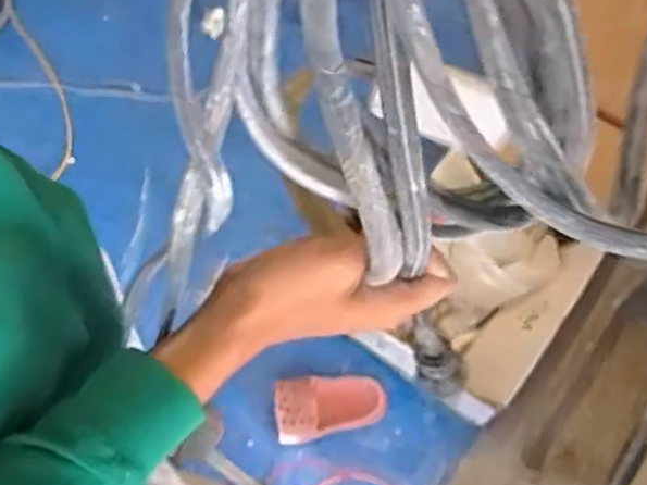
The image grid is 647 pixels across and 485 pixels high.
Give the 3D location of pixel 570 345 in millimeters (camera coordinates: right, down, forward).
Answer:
(425, 178, 1405)

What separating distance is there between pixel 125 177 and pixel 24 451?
4.294 ft

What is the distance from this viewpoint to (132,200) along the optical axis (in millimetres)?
1634

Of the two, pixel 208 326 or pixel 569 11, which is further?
pixel 208 326

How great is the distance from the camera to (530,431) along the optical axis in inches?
53.47

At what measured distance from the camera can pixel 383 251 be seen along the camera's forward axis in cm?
37.6

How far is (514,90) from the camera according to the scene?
267 mm

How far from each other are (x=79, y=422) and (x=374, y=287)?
0.165m

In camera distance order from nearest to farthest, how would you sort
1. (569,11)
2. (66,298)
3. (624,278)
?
(569,11), (66,298), (624,278)

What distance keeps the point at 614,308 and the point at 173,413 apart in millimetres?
1141

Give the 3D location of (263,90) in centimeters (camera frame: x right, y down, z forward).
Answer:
(-2.6, -6.6, 35.1)

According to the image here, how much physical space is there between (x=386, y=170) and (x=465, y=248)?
1.130m

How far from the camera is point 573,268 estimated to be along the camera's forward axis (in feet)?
4.479

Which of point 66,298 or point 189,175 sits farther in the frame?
point 66,298

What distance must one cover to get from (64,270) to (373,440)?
1.031m

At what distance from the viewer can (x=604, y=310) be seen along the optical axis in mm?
1391

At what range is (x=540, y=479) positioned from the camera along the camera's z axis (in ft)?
4.135

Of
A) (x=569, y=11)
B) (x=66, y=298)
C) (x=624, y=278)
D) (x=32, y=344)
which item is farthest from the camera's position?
(x=624, y=278)

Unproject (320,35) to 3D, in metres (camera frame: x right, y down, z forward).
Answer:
(-0.001, -0.073, 0.285)

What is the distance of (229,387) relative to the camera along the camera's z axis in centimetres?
143.8

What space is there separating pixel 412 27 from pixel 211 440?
113.6 centimetres

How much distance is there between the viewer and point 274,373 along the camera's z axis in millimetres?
1430

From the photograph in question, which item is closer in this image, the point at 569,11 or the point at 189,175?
the point at 569,11
